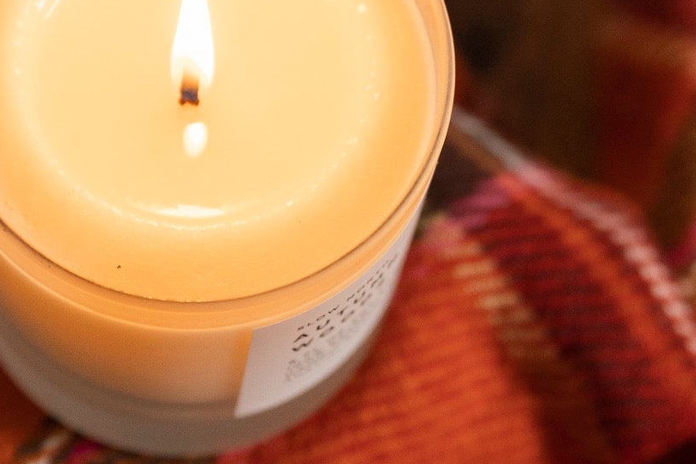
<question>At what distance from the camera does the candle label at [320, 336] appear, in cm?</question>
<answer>32.0 cm</answer>
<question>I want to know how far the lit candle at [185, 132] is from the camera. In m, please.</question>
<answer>0.319 m</answer>
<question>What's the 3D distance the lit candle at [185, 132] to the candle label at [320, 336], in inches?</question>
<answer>1.5 in</answer>
